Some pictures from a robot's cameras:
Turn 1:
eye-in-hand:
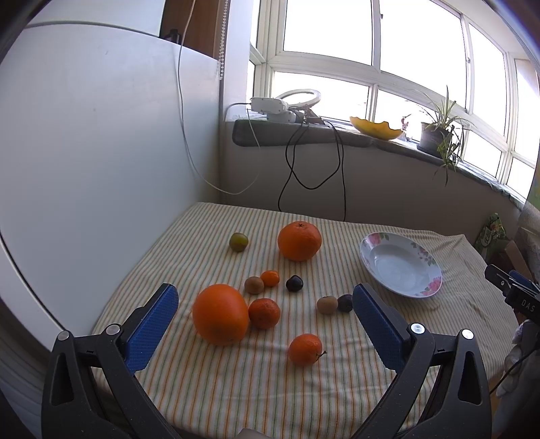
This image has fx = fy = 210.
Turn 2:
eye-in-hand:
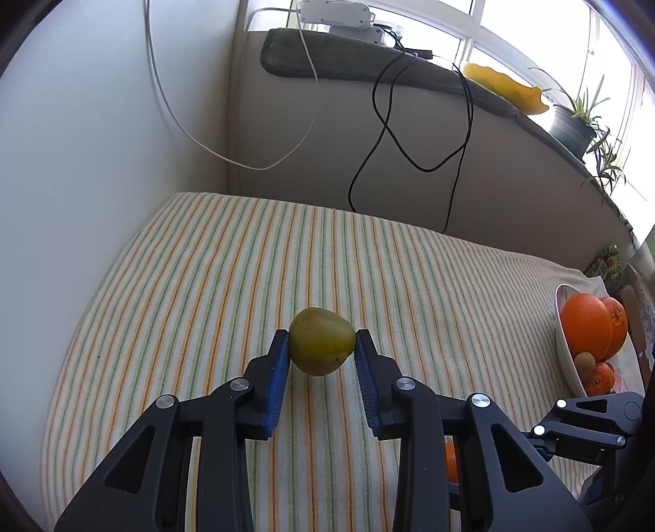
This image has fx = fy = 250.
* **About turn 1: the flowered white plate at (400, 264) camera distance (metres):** 0.333
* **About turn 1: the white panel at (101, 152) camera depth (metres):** 0.199
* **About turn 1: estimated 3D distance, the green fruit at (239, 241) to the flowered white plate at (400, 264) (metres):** 0.308
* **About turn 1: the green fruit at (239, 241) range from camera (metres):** 0.354
